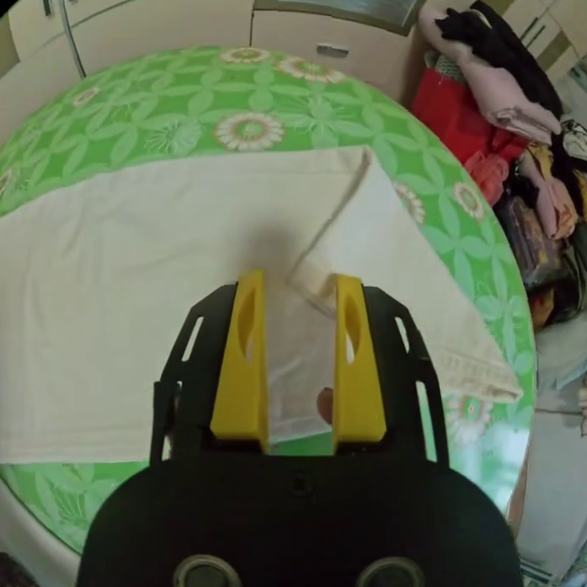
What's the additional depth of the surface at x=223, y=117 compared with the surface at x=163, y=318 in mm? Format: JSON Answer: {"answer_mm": 66}
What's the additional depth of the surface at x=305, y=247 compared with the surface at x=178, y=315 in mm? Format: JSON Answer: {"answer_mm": 29}
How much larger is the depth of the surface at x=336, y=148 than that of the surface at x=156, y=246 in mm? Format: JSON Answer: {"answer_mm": 58}
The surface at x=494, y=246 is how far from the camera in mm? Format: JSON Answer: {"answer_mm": 255}
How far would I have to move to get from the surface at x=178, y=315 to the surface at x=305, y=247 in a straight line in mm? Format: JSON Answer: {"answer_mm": 126}
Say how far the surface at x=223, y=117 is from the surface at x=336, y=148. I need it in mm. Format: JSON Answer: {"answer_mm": 149}
